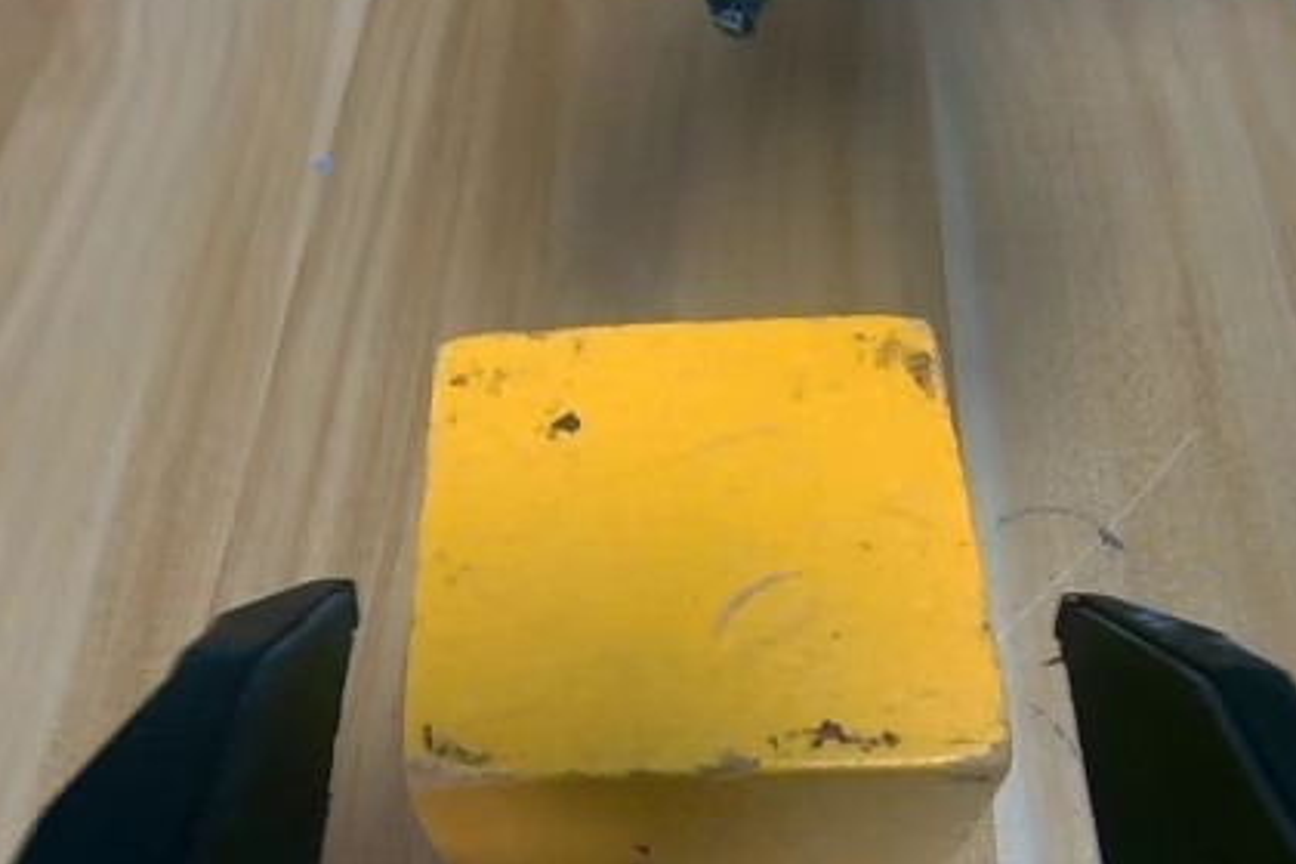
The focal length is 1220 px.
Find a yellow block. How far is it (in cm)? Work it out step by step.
Location: (705, 572)
Endpoints: (411, 632), (985, 618)
Span in the image = √((985 - 411)² + (632 - 618)²) = 574 px
True span ≈ 4.1 cm
Depth = focal length × true span / span in the image = 1220 × 4.1 / 574 = 8.7 cm
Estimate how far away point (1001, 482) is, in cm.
22.7
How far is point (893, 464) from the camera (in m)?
0.091
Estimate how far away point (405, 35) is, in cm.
30.6
